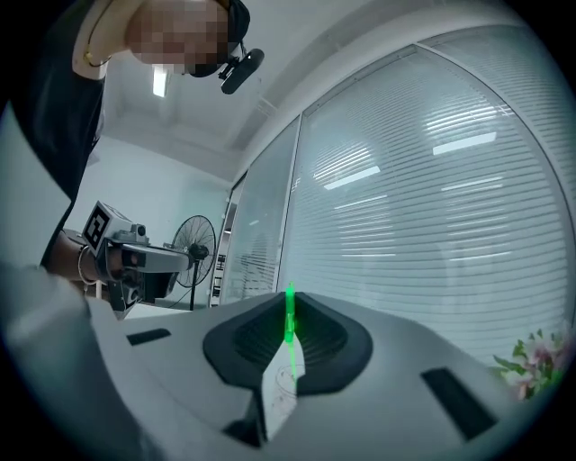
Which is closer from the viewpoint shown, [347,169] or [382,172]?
[382,172]

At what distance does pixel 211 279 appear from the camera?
2.039m

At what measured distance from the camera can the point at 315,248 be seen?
56.5cm

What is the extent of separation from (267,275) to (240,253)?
50.6 centimetres

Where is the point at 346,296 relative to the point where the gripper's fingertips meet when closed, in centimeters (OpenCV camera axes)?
(19.7, 17.7, 29.5)

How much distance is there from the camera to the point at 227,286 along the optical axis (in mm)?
1238

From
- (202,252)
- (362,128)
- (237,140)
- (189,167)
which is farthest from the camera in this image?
(237,140)

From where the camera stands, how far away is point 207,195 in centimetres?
219.6

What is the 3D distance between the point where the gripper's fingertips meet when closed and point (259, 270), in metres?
0.793

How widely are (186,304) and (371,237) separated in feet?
8.779

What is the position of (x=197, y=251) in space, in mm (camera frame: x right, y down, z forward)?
(-962, 256, 1257)

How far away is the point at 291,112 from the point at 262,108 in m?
1.054

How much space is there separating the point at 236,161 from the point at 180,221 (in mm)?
1673

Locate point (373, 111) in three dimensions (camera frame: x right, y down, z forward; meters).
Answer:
(0.404, -0.556, 0.468)

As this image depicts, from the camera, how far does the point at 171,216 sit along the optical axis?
5.892ft

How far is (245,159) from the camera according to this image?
2225 mm

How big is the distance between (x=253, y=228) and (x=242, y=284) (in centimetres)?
45.5

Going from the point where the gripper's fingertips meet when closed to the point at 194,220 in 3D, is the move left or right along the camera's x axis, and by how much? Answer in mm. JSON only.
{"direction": "left", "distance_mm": 978}

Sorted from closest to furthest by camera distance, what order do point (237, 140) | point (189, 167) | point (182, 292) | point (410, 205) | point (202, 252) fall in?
point (410, 205) → point (202, 252) → point (182, 292) → point (189, 167) → point (237, 140)

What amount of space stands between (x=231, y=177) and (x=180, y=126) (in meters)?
1.665

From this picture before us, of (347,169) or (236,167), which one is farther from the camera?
(236,167)

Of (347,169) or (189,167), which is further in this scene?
(189,167)

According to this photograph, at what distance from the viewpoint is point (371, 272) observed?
0.365 meters

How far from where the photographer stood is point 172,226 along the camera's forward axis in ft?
5.864

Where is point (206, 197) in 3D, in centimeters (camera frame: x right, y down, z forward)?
(-147.8, -52.9, 218.1)

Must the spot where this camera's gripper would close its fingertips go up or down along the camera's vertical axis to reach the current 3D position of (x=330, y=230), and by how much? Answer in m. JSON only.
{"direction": "up", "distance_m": 0.042}

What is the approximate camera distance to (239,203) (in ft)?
5.294
